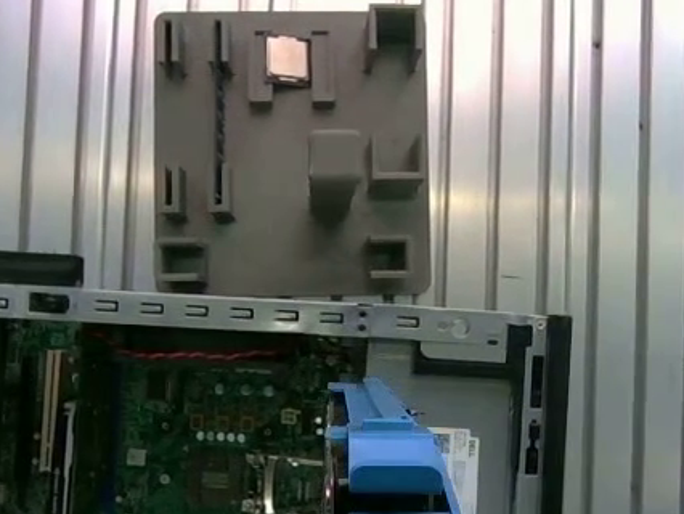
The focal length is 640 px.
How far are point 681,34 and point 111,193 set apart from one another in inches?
18.47

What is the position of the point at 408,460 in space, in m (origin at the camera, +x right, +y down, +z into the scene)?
(0.013, 0.039, 0.120)

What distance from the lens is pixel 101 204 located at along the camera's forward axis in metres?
0.49

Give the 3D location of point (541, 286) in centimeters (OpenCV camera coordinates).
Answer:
(15.7, 2.4, 49.9)

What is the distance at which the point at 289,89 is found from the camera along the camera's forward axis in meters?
0.50

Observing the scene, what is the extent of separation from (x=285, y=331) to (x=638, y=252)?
1.069 ft

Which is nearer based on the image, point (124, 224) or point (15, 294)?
point (15, 294)

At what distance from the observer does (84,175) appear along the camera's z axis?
1.622 feet

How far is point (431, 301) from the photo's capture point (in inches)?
19.37

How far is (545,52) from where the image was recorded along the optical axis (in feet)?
1.70

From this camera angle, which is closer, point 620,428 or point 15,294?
point 15,294

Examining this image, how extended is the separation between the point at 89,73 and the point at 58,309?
0.26 meters

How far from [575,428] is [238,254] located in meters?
0.29

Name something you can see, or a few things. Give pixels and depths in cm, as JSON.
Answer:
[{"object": "motherboard", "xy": [199, 444], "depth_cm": 45.5}]

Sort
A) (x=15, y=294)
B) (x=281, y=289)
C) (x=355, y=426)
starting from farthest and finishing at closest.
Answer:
(x=281, y=289) > (x=15, y=294) > (x=355, y=426)

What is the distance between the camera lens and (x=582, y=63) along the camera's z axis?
1.698 feet

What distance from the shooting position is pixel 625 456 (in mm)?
484

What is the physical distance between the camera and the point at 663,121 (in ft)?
1.69
